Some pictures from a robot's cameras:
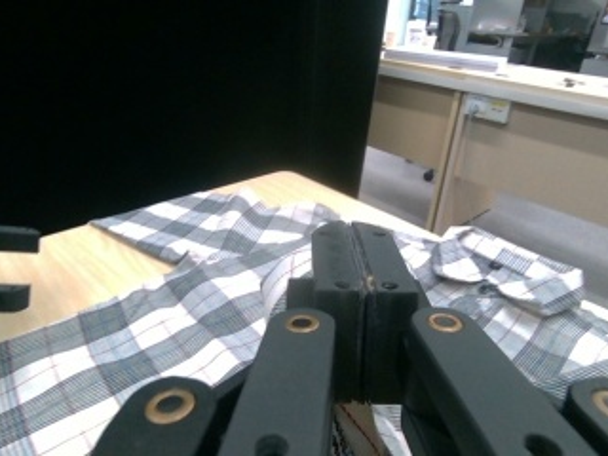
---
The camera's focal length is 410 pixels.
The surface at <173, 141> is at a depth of 1.4 metres.
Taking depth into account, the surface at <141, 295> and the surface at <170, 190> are 1.1 metres apart.
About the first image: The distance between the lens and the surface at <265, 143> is 1.7 metres.
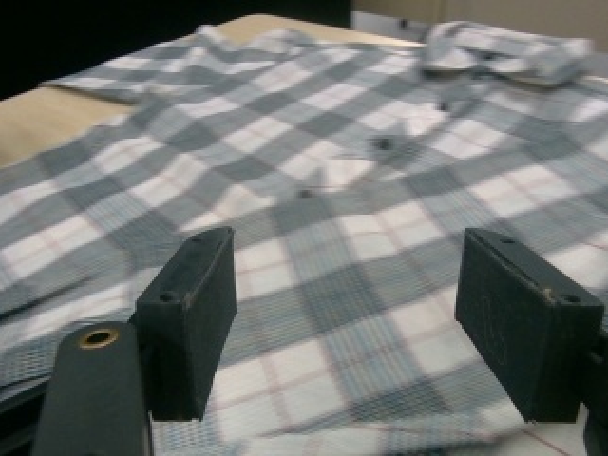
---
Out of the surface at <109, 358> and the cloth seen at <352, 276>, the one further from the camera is the cloth seen at <352, 276>.
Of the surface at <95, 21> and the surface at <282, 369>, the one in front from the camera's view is the surface at <282, 369>.
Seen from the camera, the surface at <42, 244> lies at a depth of 0.3 metres.
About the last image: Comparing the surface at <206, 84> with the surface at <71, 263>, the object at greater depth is the surface at <206, 84>.
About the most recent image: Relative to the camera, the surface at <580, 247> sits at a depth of 0.2 metres.
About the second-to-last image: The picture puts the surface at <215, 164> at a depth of 1.6 metres.
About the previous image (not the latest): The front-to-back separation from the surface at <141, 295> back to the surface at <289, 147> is 1.4 metres.
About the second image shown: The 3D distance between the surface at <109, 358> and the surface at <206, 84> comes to 0.4 metres.
